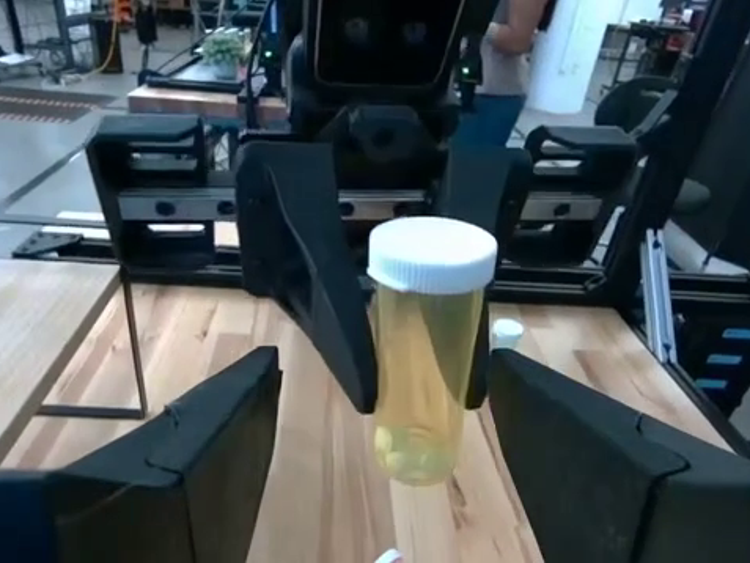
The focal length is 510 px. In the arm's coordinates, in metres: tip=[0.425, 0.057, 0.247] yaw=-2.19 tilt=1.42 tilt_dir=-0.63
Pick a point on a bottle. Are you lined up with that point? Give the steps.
Bottle: at (426, 357)
Spot straight below the gripper: (394, 373)
Error right in the picture: about 0.007 m
Error up in the picture: about 0.002 m
Picture right, in the arm's axes = (cos(yaw), sin(yaw)) = (cos(-2.19), sin(-2.19)) = (-0.580, -0.814)
Picture up, in the arm's axes = (-sin(yaw), cos(yaw)) = (0.814, -0.580)
Move = error right * picture right + error up * picture up = 0.007 * (-0.580, -0.814) + 0.002 * (0.814, -0.580) = (-0.002, -0.007) m
Target = tip + move = (0.425, 0.057) + (-0.002, -0.007) = (0.423, 0.050) m
Distance to move = sqrt((-0.002)^2 + (-0.007)^2) = 0.007 m
Lined up (within 0.02 m)? 0.007 < 0.02, so yes
